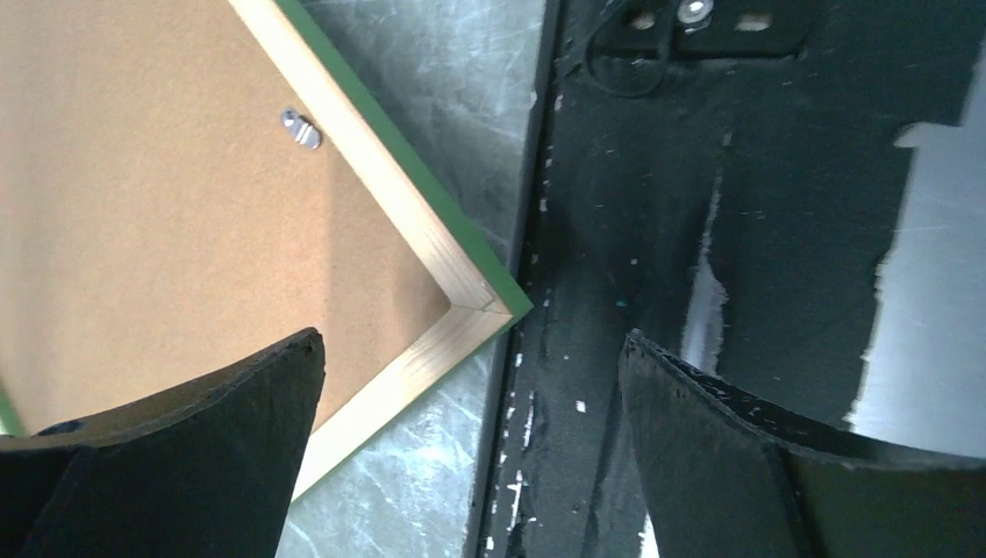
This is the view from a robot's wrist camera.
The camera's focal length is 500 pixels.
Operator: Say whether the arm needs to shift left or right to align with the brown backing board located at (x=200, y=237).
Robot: left
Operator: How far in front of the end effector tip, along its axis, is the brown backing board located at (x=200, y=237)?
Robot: 3.0 inches
